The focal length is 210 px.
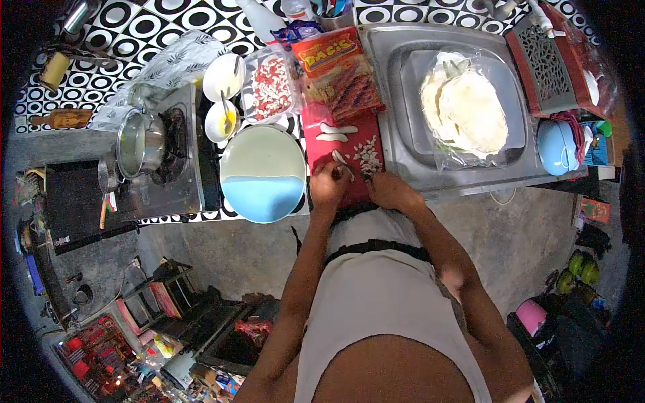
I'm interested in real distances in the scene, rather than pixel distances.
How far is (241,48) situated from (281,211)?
50.6 cm

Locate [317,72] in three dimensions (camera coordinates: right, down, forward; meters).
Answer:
(-0.008, -0.279, 0.409)

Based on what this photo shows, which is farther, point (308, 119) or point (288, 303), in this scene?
point (308, 119)

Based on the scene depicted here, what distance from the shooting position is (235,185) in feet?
1.83

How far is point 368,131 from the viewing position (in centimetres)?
46.9

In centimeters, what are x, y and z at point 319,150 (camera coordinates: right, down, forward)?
(-0.5, -11.2, 50.7)

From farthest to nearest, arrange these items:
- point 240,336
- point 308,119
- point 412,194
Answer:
point 240,336, point 308,119, point 412,194

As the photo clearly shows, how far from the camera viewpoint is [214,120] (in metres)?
0.51

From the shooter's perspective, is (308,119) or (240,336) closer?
(308,119)

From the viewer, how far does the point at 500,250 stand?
1.10 m

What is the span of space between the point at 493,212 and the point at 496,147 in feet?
3.67

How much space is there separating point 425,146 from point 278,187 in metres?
0.41

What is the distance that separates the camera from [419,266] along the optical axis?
1.086ft

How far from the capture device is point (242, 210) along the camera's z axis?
56.4cm

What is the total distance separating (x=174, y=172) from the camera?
48.4 cm

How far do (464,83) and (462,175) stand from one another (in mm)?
231

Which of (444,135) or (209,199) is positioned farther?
(209,199)

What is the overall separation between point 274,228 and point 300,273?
1130 mm

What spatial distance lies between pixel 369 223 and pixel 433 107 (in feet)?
0.98

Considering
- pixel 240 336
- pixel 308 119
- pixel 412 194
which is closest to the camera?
pixel 412 194

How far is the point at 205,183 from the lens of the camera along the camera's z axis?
0.57 metres

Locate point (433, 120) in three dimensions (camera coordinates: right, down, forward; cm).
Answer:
(24.5, -16.3, 38.3)

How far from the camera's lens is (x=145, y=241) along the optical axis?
4.944 ft
